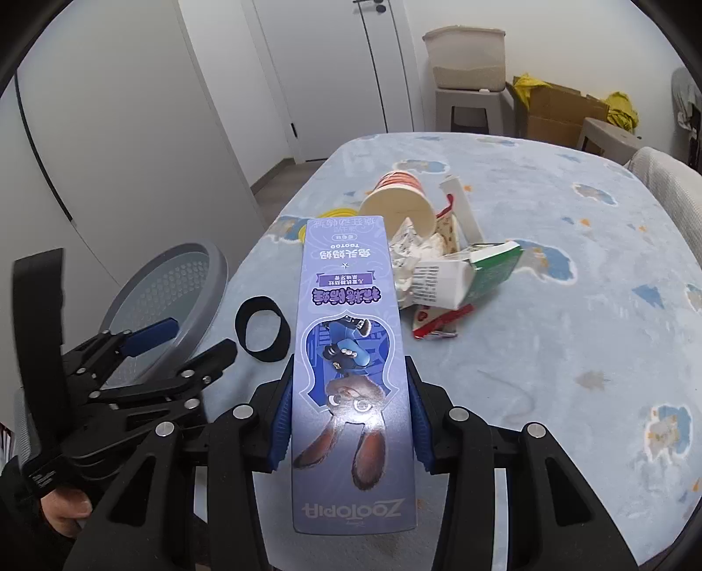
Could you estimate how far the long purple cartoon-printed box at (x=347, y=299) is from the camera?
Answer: 11.7 cm
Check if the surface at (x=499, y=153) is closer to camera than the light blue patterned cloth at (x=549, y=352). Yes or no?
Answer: No
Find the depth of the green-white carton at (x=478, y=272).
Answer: 13.7 cm
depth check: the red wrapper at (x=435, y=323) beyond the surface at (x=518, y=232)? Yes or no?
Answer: No
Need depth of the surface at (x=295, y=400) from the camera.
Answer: 9.3 cm
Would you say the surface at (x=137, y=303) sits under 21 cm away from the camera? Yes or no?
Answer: No
